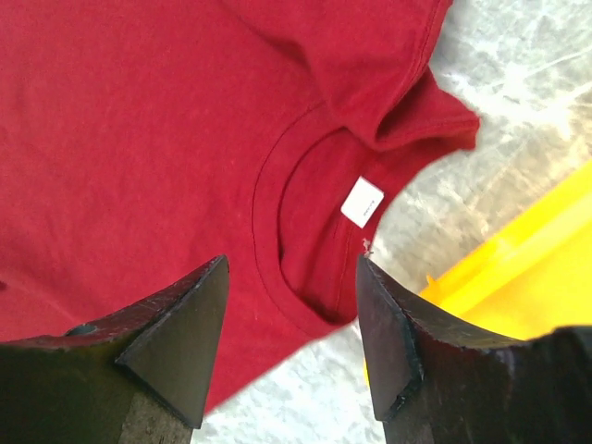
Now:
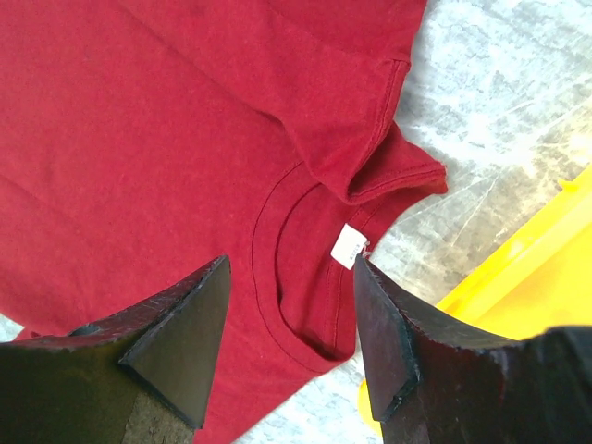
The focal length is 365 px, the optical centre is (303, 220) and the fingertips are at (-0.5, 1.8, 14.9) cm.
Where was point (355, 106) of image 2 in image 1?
[391, 37]
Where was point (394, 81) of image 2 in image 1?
[436, 13]
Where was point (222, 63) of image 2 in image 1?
out of view
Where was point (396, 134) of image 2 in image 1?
[428, 78]
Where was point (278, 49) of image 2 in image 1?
out of view
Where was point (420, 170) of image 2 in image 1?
[454, 118]
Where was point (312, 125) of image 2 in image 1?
[339, 56]
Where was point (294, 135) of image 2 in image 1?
[317, 67]
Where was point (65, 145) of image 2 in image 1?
[41, 68]
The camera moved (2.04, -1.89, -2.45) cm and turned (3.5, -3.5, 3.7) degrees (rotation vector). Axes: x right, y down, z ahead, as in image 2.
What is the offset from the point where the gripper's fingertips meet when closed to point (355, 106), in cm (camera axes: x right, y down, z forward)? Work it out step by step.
Match in image 1: (391, 37)
Lens distortion: small
Without the rotation = (391, 37) rotated by (-3.5, 3.5, -3.7) degrees = (401, 56)
Disparity in y = 56 - 106 = -50 px
Pixels from centre = 56 - 220 = -164 px
Depth = (focal length * move down - pixels from centre * move ahead) / disparity = (365 * (-1.89) - (-164) * (-2.45)) / (-50) = (-689.85 - 401.8) / (-50) = -1091.65 / (-50) = 21.8 cm
Right of the camera = (x - centre x) * depth / focal length = (355 - 303) * 21.8 / 365 = 3.1 cm
Down from the camera = (y - centre y) * depth / focal length = (106 - 220) * 21.8 / 365 = -6.8 cm
From the fingertips = (right, down, depth) - fingertips = (3.1, -6.8, 21.8) - (-0.5, 1.8, 14.9) = (3.6, -8.6, 6.9) cm
Is that point where the fingertips would close? no
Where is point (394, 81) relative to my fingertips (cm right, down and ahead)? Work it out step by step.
Match in image 1: (436, 13)
Lens distortion: small
Without the rotation = (436, 13) rotated by (-3.5, 3.5, -3.7) degrees = (444, 29)
Disparity in y = 29 - 81 = -52 px
Pixels from centre = 29 - 220 = -191 px
Depth = (focal length * move down - pixels from centre * move ahead) / disparity = (365 * (-1.89) - (-191) * (-2.45)) / (-52) = (-689.85 - 467.95) / (-52) = -1157.8 / (-52) = 22.3 cm
Right of the camera = (x - centre x) * depth / focal length = (394 - 303) * 22.3 / 365 = 5.6 cm
Down from the camera = (y - centre y) * depth / focal length = (81 - 220) * 22.3 / 365 = -8.5 cm
From the fingertips = (right, down, depth) - fingertips = (5.6, -8.5, 22.3) - (-0.5, 1.8, 14.9) = (6.1, -10.3, 7.4) cm
Is that point where the fingertips would close? no
